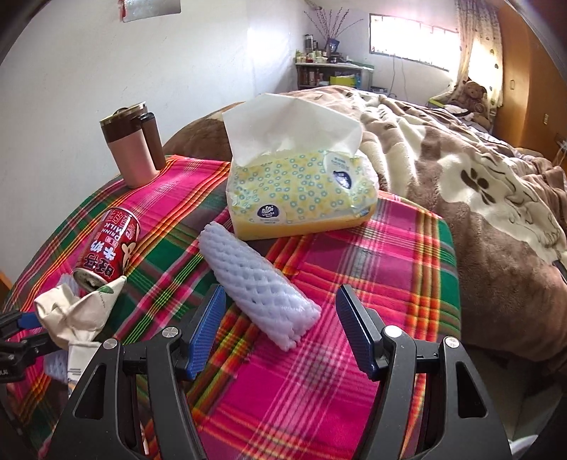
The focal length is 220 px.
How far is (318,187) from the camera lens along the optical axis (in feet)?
0.610

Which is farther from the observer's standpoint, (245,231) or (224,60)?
(224,60)

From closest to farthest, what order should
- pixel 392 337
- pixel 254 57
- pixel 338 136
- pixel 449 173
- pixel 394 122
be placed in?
pixel 392 337 < pixel 338 136 < pixel 449 173 < pixel 394 122 < pixel 254 57

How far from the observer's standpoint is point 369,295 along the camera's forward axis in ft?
0.523

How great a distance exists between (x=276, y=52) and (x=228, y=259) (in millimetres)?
2139

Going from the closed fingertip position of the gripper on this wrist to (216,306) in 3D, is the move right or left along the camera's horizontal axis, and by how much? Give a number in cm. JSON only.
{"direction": "left", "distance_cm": 3.3}

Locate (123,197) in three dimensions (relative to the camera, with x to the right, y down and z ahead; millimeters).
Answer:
(-257, -63, 296)

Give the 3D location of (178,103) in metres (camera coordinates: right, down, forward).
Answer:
(-0.619, -0.820, 1.079)

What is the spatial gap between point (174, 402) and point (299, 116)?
0.722 ft

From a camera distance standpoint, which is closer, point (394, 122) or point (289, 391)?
point (289, 391)

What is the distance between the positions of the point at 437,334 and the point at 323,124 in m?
0.214

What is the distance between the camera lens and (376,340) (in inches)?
2.77

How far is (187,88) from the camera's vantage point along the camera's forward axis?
1074 millimetres

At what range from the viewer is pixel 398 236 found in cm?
20.2

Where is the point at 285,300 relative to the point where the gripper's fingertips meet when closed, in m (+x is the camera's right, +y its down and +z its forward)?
(0.003, 0.003, -0.001)

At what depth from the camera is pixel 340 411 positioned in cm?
10.0

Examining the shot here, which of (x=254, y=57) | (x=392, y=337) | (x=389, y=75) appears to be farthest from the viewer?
(x=389, y=75)

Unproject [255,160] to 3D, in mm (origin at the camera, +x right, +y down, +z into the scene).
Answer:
(-22, -72, 201)

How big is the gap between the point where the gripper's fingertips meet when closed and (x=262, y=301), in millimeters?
12

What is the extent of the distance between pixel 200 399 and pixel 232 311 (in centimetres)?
7.2

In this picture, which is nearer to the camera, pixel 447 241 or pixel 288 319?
pixel 288 319

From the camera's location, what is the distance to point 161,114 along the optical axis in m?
1.022

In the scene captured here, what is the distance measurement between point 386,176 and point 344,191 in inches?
10.28

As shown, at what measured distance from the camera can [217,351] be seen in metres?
0.134

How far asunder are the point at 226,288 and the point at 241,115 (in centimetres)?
15.2

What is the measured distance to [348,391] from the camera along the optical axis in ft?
0.358

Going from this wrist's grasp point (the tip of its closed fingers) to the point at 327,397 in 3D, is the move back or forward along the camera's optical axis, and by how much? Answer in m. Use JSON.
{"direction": "back", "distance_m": 0.021}
